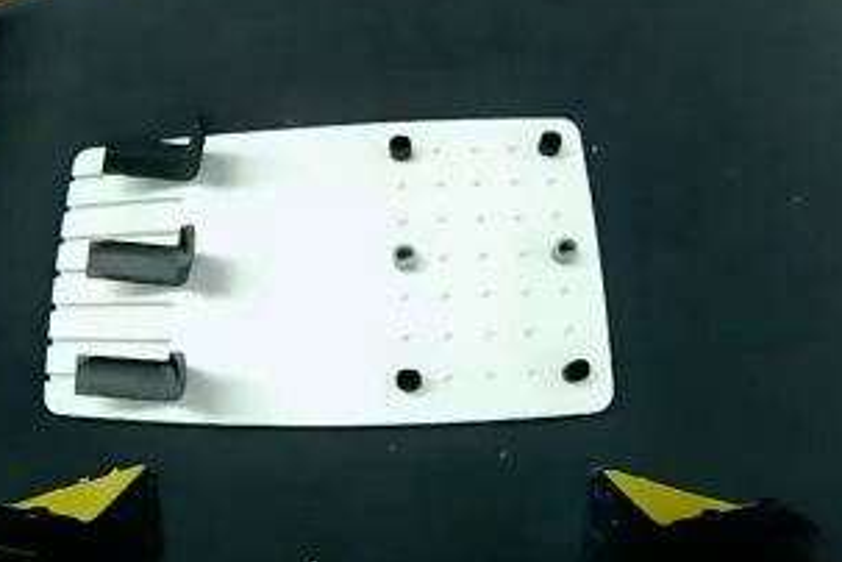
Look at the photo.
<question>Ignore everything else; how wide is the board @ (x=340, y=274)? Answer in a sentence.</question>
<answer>To fit around the board @ (x=340, y=274), the fingers should spread 16.0 centimetres.</answer>
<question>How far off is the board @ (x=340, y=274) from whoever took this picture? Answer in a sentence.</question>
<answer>The board @ (x=340, y=274) lies at roughly 29.3 centimetres from the camera.</answer>
